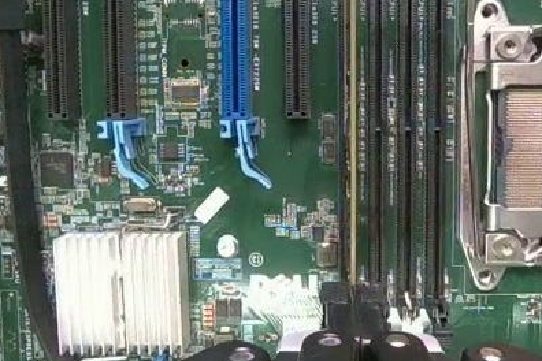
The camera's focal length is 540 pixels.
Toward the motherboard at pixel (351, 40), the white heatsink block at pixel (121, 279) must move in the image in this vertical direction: up.
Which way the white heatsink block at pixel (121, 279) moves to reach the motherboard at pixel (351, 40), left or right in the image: right.
